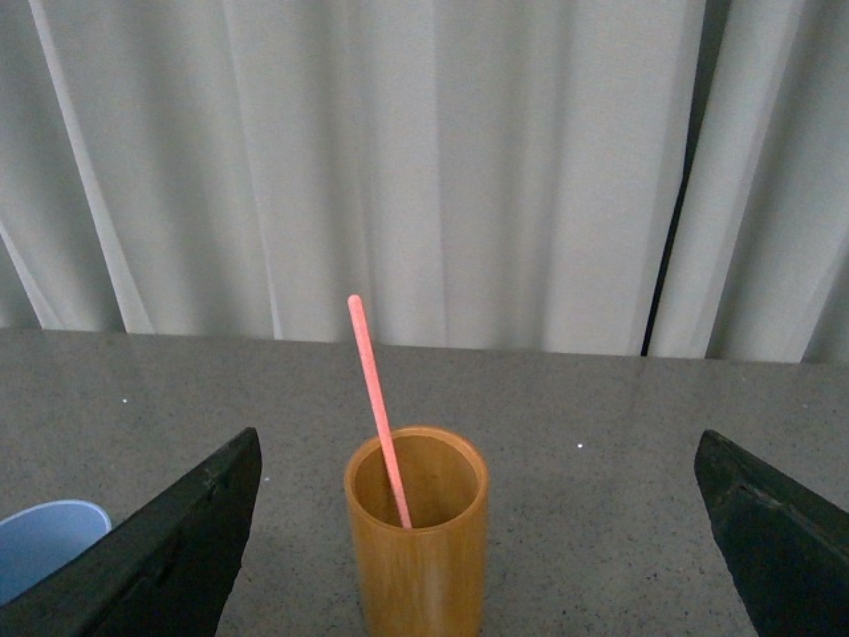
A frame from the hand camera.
how far to the pink chopstick from the fingertips
In centimetres, please. A rough figure will do. Spell it out.

Twenty-one centimetres.

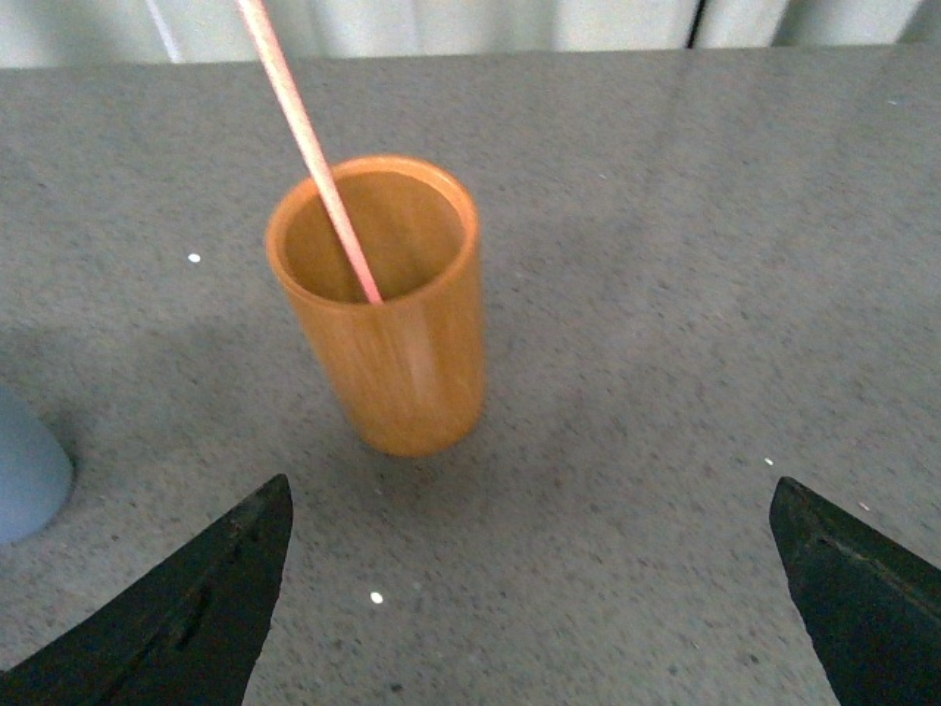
how far to the cup at (x=403, y=356) from the fingertips
In centimetres, please. A rough figure will do. Spell it out.

Twelve centimetres.

